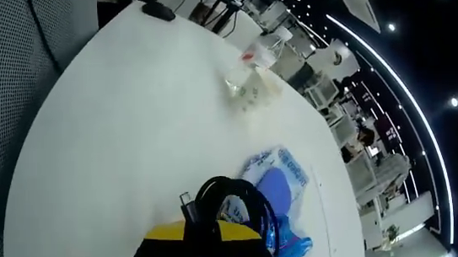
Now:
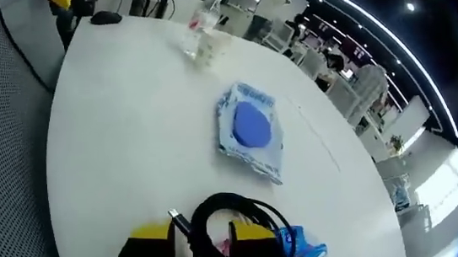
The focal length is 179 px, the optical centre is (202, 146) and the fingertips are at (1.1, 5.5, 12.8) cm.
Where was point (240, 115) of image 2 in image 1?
[267, 180]
